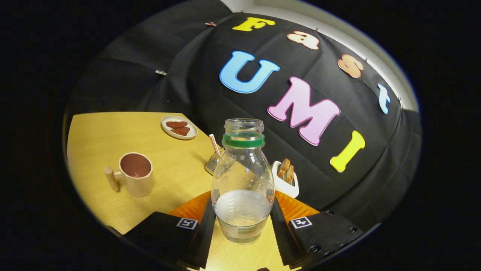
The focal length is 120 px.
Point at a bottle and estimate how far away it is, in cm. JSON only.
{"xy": [242, 181], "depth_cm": 8.9}
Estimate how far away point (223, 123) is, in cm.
71.2
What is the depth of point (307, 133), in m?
0.58
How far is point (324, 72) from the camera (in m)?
0.48
